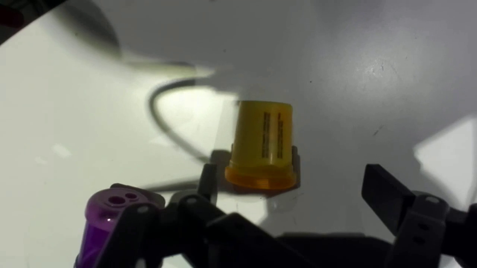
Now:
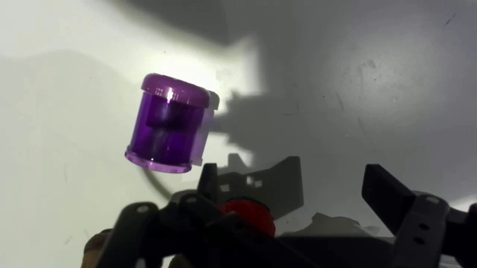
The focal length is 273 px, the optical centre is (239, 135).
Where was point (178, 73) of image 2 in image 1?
[124, 175]
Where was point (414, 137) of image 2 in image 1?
[341, 228]
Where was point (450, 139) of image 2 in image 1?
[373, 230]
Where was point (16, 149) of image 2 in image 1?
out of view
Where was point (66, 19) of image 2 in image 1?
[16, 130]
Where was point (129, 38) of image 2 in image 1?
[77, 146]
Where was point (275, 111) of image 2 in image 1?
hidden
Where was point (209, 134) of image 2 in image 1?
hidden
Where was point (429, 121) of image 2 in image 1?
[354, 215]
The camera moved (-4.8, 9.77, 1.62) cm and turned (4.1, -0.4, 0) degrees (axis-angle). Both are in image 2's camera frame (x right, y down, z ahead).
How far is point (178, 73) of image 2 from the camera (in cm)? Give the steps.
Same point in image 1: (124, 175)
Lens distortion: small
Corrected for the turn = (124, 175) rotated by (-4.1, 0.4, 0) degrees = (125, 195)
Parallax in y = 195 - 73 = 122 px
Pixels from centre = 195 - 135 = 60 px
Depth = (focal length × move down - pixels from centre × move ahead) / parallax = (273 × 9.77 - 60 × 1.62) / 122 = (2667.21 - 97.2) / 122 = 2570.01 / 122 = 21.1 cm
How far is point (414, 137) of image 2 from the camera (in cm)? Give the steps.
Same point in image 1: (341, 228)
Lens distortion: small
Corrected for the turn = (341, 228) rotated by (-4.1, 0.4, 0) degrees = (346, 251)
Parallax in y = 251 - 137 = 114 px
Pixels from centre = 251 - 135 = 116 px
Depth = (focal length × move down - pixels from centre × move ahead) / parallax = (273 × 9.77 - 116 × 1.62) / 114 = (2667.21 - 187.92) / 114 = 2479.29 / 114 = 21.7 cm
